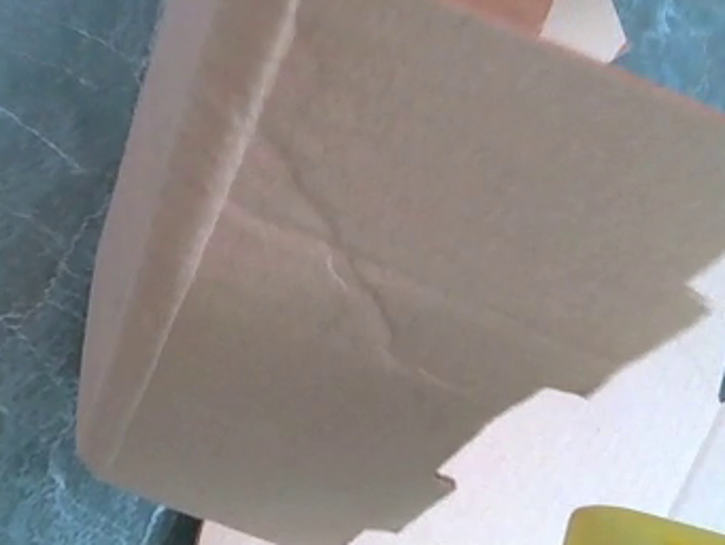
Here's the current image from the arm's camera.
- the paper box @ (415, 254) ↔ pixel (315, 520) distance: 5.8 cm
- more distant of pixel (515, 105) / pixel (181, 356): pixel (181, 356)
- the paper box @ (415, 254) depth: 7.5 cm
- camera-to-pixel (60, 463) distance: 14.0 cm
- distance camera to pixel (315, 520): 11.9 cm
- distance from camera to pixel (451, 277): 7.6 cm
